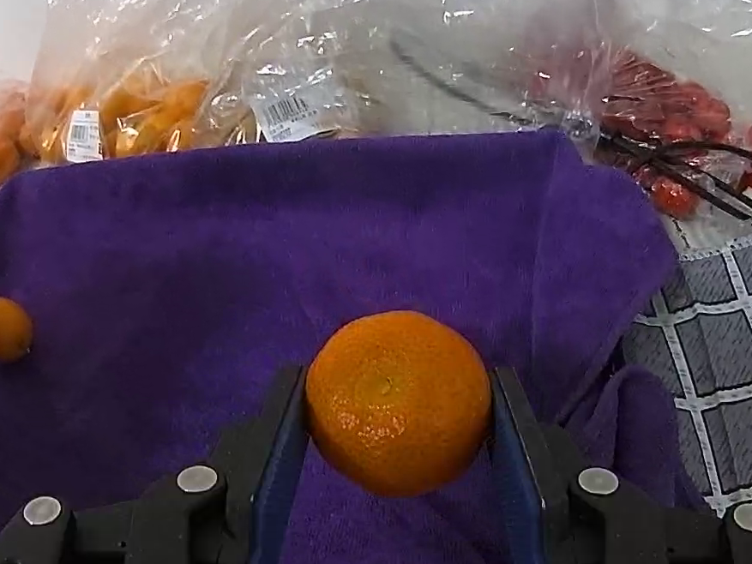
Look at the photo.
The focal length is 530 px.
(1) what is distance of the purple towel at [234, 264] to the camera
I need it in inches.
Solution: 9.4 inches.
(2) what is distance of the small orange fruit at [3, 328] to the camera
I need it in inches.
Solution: 7.6 inches.
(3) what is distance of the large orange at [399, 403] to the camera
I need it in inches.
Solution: 3.8 inches.
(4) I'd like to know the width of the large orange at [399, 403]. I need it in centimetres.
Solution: 3.9 centimetres.
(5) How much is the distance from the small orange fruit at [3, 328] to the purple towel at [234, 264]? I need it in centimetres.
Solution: 12.0 centimetres.
